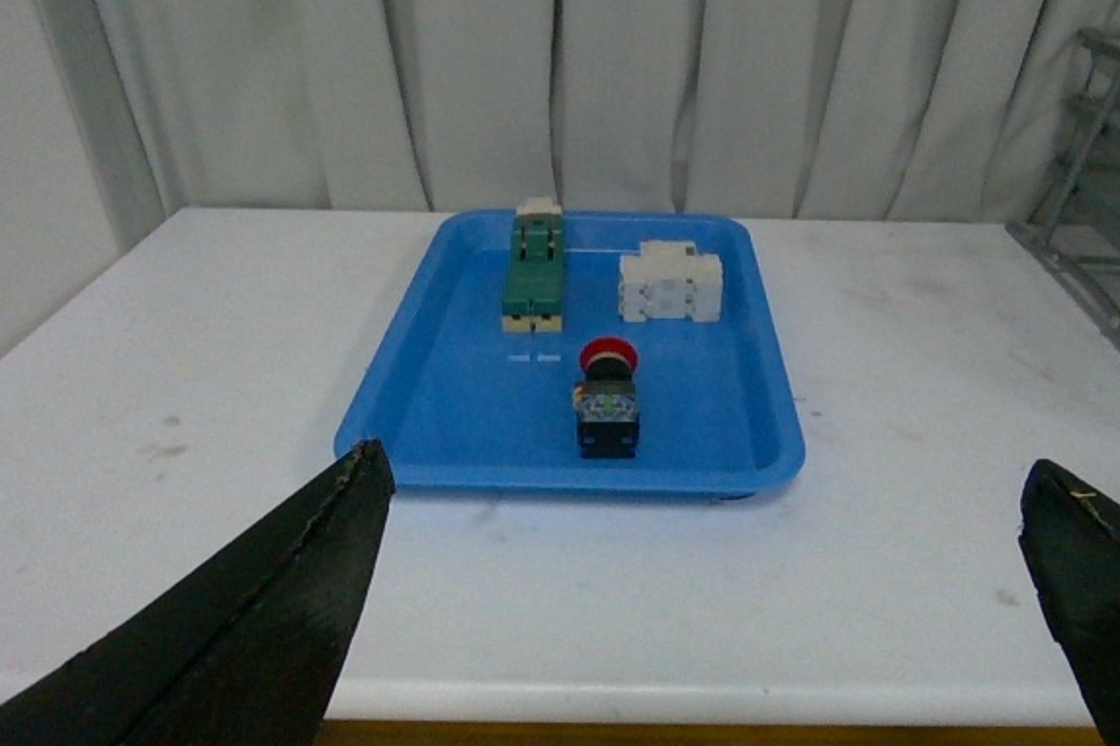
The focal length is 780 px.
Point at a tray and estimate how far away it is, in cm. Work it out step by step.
Position in the image: (458, 395)
Edges: (381, 346), (783, 359)
Size in the image = √((783 - 381)² + (359 - 346)²) = 402 px
Real size ≈ 26.2 cm
Depth = focal length · real size / size in the image = 780 · 26.2 / 402 = 50.8 cm
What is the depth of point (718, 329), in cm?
58.7
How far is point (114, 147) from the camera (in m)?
0.664
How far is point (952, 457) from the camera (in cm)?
47.6
